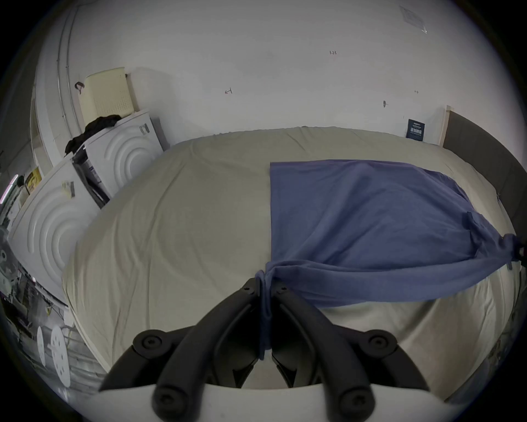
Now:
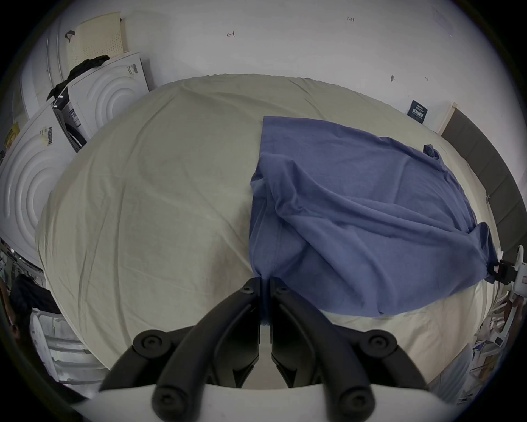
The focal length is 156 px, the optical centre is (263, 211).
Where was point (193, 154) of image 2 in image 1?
[207, 230]
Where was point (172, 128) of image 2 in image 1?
[187, 200]
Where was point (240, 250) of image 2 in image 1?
hidden
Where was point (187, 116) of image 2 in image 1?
[199, 188]
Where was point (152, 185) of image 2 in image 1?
[176, 256]
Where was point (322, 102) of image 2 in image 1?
[317, 156]
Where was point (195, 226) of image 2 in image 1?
[212, 293]
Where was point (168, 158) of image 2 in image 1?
[187, 233]
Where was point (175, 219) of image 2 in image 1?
[197, 286]
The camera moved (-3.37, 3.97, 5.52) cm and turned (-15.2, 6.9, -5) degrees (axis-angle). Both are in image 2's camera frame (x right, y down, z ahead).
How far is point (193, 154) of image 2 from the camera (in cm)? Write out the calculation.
In image 1: (207, 230)
Lens distortion: too large to triangulate
Depth ≈ 21.7 cm
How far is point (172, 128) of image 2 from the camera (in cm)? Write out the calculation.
In image 1: (187, 200)
Lens distortion: too large to triangulate
Depth ≈ 26.6 cm
